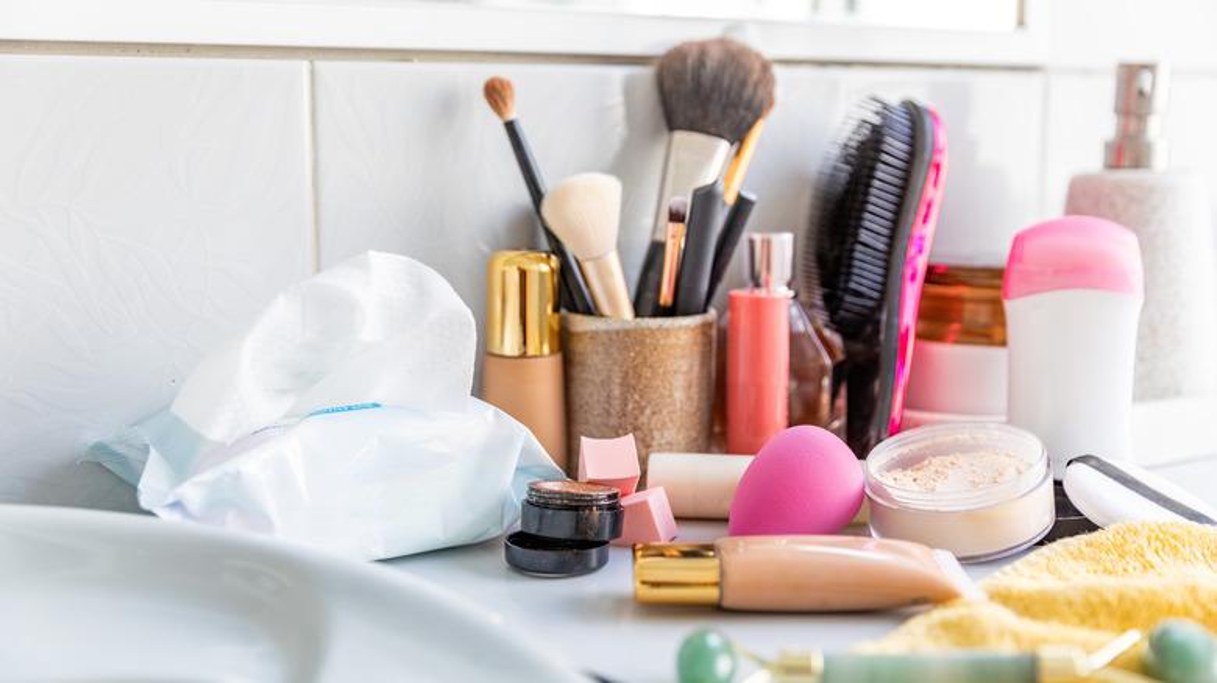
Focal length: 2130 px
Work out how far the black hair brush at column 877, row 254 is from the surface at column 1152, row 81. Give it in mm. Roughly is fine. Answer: 151 mm
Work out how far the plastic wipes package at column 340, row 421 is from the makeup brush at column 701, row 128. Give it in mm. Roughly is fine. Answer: 222 mm
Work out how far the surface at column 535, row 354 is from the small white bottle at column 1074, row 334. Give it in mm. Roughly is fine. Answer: 220 mm
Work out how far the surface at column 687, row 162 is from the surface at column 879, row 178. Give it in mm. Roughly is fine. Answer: 87 mm
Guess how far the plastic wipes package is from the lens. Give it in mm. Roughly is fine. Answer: 790 mm
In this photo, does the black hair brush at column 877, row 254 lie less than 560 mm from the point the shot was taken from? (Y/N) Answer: N
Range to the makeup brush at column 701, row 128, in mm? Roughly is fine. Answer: 914 mm
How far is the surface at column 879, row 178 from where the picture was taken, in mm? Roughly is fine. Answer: 930 mm
